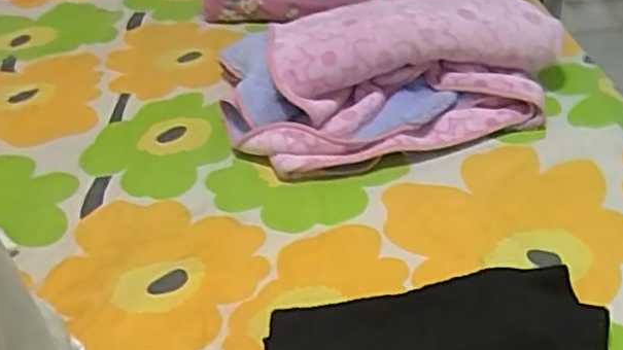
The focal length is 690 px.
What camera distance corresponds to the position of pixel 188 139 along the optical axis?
118.2 centimetres

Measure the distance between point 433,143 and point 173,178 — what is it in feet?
1.298

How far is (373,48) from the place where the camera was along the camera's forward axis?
1.054 meters

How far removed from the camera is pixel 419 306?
30.12 inches

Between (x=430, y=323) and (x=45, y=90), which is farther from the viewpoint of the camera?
(x=45, y=90)

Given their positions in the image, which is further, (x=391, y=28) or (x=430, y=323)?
(x=391, y=28)

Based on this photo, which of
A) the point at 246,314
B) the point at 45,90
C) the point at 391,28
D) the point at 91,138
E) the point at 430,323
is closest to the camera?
the point at 430,323

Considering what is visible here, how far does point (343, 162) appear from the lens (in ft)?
3.384

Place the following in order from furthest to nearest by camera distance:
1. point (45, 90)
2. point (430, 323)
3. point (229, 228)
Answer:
point (45, 90) → point (229, 228) → point (430, 323)

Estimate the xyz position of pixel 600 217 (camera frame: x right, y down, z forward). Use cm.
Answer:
(38.7, 5.7, 89.5)

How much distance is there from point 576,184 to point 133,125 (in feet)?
2.400

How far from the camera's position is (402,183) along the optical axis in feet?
3.248

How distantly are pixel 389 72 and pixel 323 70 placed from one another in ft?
0.342

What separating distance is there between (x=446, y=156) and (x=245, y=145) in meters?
0.312

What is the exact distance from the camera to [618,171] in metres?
0.976

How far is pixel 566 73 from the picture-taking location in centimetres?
118.2

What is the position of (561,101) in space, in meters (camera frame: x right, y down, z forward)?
(0.421, -0.124, 1.128)

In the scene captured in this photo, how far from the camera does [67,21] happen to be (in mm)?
1607

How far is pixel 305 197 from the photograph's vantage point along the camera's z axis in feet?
3.305

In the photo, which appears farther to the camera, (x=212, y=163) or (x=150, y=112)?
(x=150, y=112)

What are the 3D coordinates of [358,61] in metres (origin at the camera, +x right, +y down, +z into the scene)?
(0.074, -0.176, 1.063)

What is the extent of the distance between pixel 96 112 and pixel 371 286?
71.4 cm

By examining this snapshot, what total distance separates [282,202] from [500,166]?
327 millimetres
